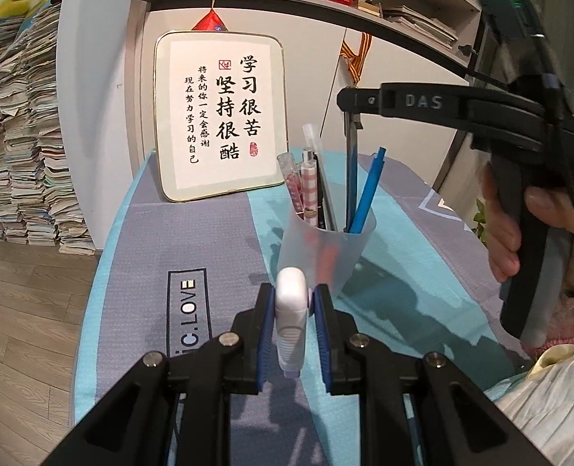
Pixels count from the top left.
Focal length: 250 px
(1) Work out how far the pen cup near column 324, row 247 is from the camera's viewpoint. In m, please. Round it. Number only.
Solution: 0.18
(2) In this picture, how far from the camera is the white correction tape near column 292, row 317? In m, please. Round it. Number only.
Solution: 0.11
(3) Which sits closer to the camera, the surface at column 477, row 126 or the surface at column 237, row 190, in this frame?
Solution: surface at column 477, row 126
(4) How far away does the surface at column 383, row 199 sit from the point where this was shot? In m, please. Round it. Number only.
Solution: 0.41
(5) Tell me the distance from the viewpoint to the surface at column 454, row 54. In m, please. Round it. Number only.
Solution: 0.61
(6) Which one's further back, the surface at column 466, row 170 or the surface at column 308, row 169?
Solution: surface at column 466, row 170
